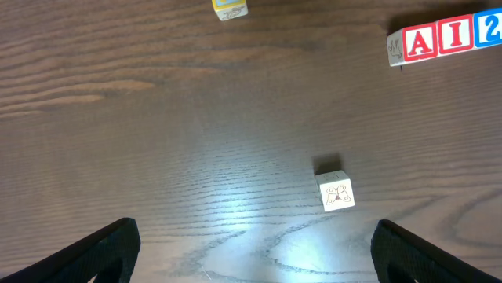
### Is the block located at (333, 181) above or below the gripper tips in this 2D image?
above

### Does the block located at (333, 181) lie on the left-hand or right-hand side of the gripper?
right

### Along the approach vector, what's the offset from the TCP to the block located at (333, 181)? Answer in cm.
13.5

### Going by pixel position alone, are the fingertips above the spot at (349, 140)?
no

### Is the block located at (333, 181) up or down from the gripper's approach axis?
down

